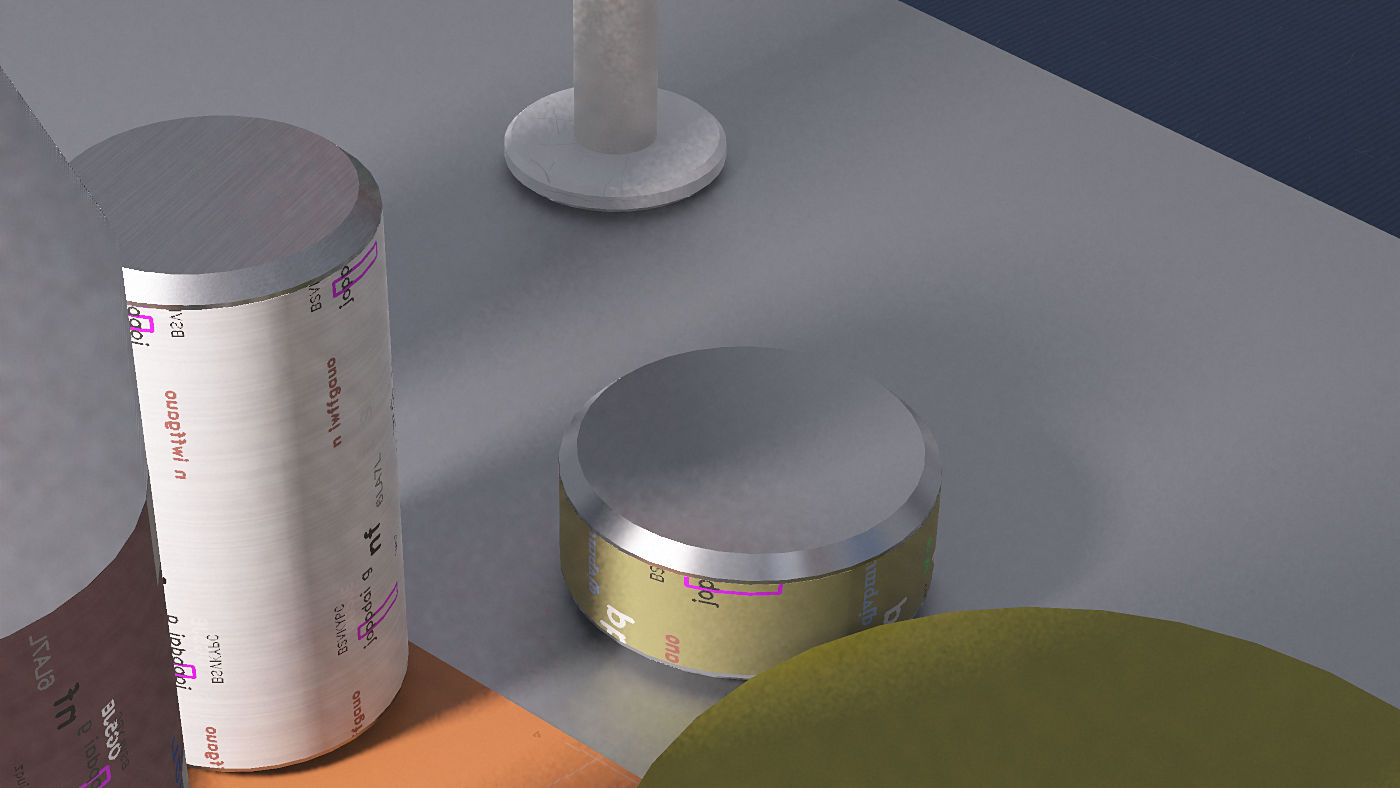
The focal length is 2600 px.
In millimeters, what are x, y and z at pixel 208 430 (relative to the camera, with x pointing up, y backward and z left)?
(-7, -481, 91)

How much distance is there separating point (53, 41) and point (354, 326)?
34.8 cm

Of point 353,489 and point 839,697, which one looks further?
point 839,697

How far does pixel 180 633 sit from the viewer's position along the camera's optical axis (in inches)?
20.08

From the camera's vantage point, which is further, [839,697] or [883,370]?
[883,370]

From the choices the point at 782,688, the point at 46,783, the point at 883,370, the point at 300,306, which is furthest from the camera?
the point at 883,370

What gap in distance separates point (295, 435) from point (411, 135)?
278mm

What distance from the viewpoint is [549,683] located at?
56.1cm

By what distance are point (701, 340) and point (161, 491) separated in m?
0.21

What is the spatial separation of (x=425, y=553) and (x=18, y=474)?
267 mm

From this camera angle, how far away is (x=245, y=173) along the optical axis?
1.623 ft

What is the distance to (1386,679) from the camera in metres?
0.57

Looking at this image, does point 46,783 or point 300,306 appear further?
point 300,306

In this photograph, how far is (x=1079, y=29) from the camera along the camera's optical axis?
110.02 inches

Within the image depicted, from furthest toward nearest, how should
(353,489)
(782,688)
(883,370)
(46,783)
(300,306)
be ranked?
(883,370) → (782,688) → (353,489) → (300,306) → (46,783)

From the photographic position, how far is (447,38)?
0.80m

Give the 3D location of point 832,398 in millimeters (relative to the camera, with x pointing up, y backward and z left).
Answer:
(-1, -589, -30)

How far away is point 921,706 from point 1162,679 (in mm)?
52

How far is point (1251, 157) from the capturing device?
2.58 m

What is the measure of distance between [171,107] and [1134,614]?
13.29 inches

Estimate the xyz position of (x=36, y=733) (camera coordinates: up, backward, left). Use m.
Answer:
(-0.046, -0.354, 0.090)

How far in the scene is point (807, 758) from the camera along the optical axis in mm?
527

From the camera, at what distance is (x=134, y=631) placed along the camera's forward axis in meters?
0.37
